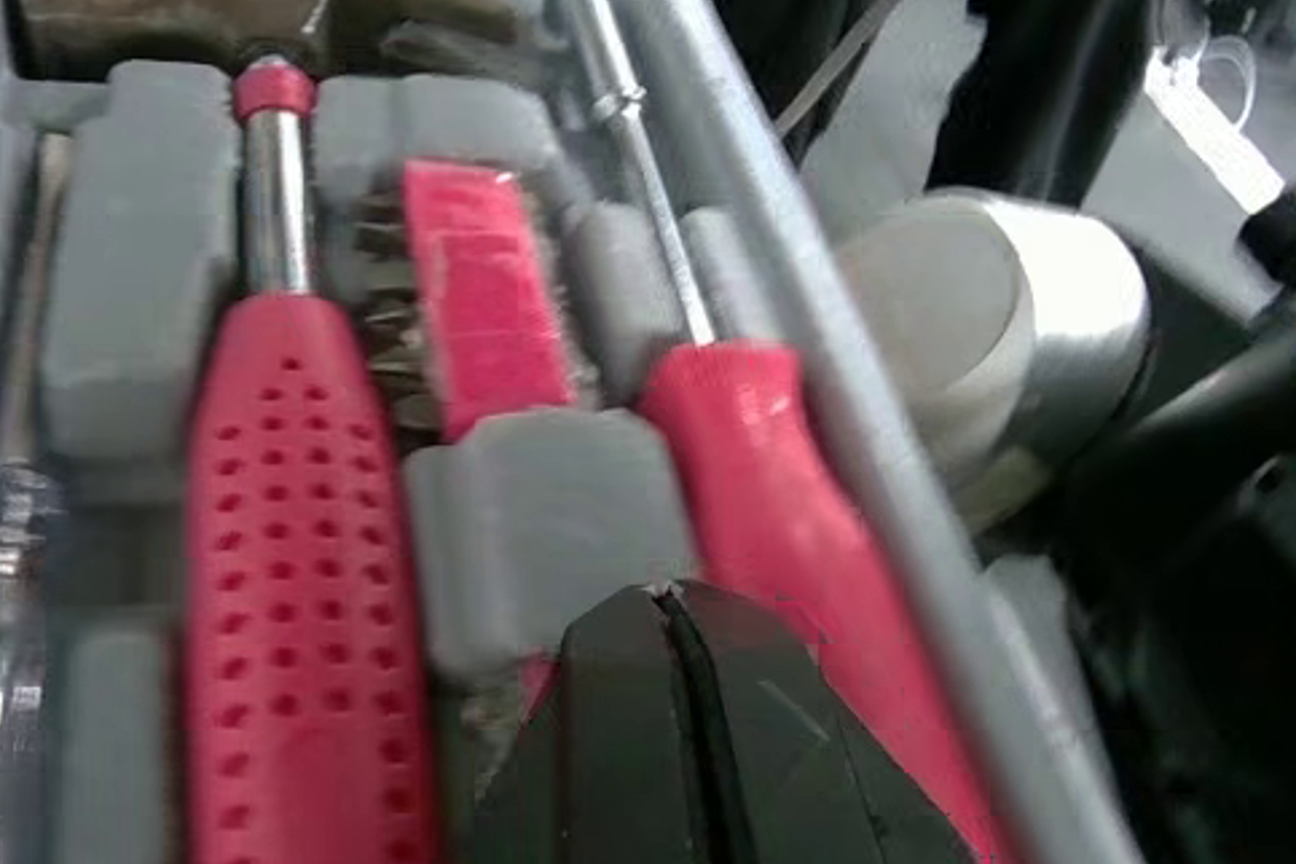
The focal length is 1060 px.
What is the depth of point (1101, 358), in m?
0.274
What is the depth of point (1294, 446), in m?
0.206
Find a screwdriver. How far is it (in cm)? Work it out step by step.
Pixel: (307, 728)
Endpoints: (189, 609), (414, 609)
Apparent size = 414 − 189 = 225 px
Real size ≈ 2.1 cm
Distance from the camera = focal length × real size ÷ apparent size = 1060 × 2.1 ÷ 225 = 9.9 cm
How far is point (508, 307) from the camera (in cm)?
12.9
